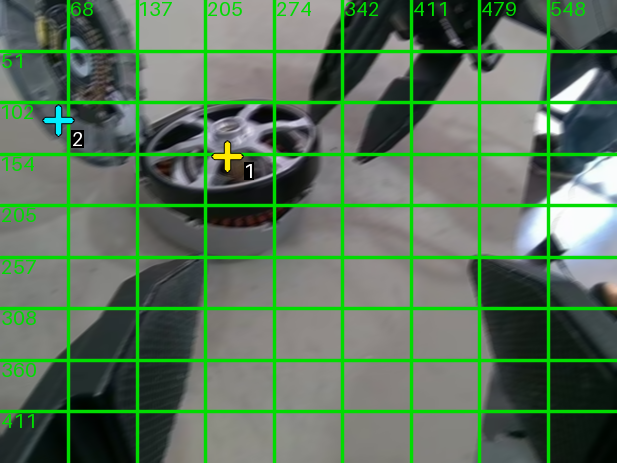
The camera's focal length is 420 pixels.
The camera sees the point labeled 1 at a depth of 19.6 centimetres.
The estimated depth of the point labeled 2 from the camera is 14.9 centimetres.
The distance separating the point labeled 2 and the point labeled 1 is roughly 7.1 centimetres.
